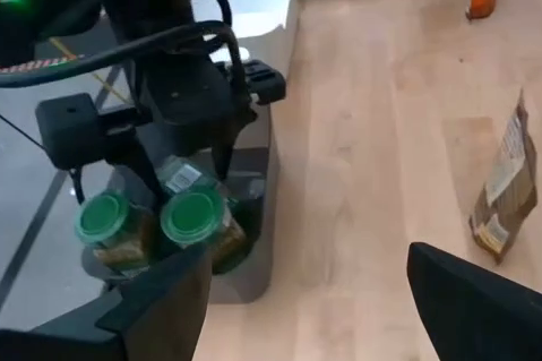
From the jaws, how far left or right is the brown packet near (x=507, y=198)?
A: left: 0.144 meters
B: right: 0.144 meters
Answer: B
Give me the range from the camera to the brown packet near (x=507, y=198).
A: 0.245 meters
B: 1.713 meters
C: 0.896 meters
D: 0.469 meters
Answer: A
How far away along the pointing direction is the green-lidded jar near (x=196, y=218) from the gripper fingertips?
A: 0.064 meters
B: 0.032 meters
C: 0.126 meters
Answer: C
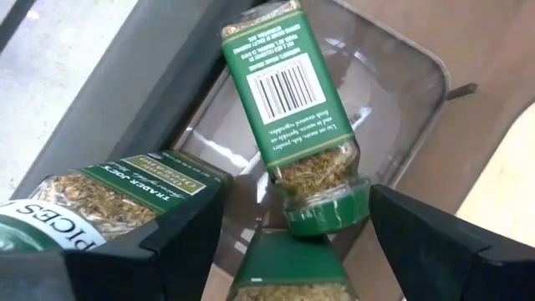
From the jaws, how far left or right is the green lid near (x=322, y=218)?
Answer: right: 0.013 meters
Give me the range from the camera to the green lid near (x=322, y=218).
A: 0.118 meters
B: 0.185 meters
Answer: A
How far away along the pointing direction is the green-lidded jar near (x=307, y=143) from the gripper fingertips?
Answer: 0.014 meters
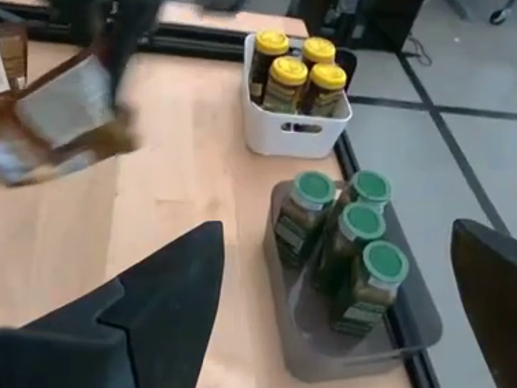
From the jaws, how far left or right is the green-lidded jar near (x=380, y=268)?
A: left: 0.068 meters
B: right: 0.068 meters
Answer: B
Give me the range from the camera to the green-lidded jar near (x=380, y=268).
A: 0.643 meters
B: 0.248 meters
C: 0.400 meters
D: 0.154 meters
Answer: C
